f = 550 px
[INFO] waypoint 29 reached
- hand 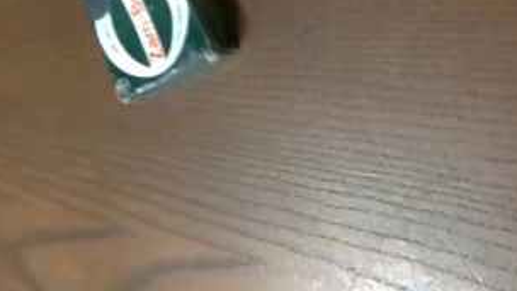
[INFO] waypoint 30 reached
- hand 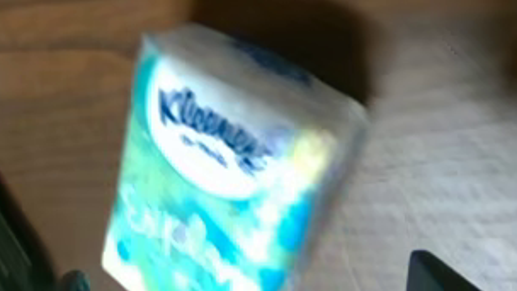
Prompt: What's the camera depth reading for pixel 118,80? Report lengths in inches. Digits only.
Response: 6.5

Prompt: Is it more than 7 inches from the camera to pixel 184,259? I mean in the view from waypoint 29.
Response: yes

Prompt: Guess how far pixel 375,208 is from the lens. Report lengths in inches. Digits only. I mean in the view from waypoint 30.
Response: 5.6

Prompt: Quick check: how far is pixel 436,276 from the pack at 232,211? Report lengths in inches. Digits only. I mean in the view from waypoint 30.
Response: 1.9

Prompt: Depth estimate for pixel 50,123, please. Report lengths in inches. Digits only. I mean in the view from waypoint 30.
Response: 7.4

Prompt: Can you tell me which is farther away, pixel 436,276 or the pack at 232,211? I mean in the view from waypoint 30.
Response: pack at 232,211

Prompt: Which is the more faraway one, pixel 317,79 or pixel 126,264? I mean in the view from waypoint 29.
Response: pixel 126,264

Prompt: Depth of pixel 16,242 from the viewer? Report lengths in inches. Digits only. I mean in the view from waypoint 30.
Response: 8.5

